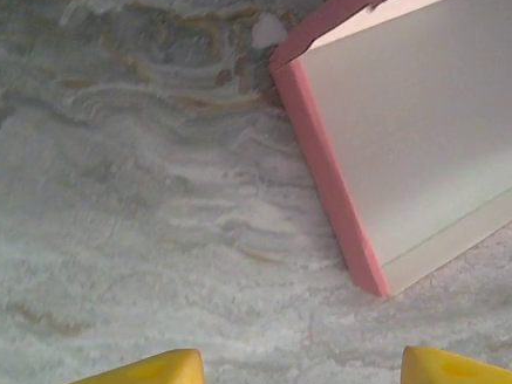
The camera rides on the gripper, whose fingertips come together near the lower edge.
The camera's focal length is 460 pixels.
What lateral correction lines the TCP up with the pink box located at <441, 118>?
Right 8.5 centimeters.
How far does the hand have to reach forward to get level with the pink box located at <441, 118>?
20.3 centimeters.
